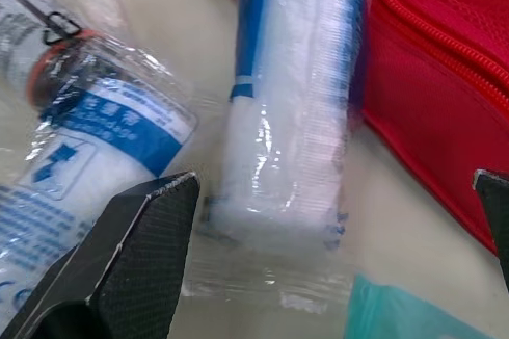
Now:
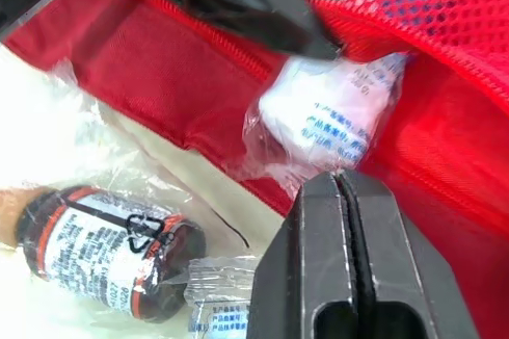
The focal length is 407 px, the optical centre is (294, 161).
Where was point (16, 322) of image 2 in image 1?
out of view
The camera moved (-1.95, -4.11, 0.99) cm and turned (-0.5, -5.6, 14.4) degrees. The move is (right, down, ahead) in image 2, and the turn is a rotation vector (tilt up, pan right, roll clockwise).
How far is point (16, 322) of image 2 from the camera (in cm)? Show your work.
Same point in image 1: out of view, so can't triangulate
Depth ~ 12.3 cm
